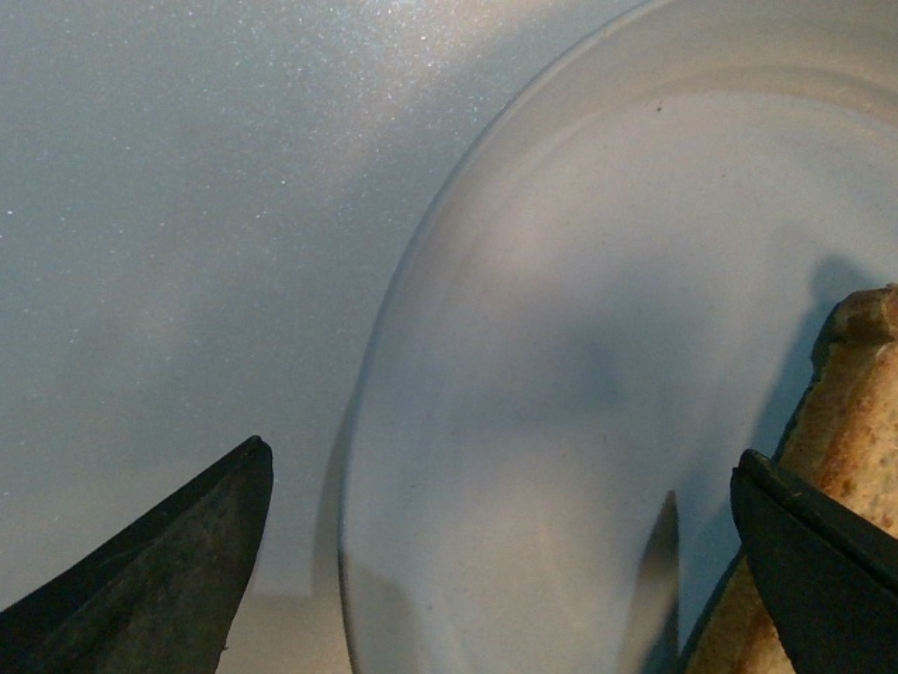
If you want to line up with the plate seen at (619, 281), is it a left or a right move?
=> The plate seen at (619, 281)? right.
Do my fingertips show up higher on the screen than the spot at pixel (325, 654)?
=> Yes.
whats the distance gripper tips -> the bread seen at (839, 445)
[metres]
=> Around 0.068 metres to the bread seen at (839, 445).
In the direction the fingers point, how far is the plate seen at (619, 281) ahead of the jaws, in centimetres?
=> About 2.7 centimetres, forward only.
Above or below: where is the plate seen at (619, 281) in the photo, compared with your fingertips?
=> In the photo, the plate seen at (619, 281) is above the fingertips.
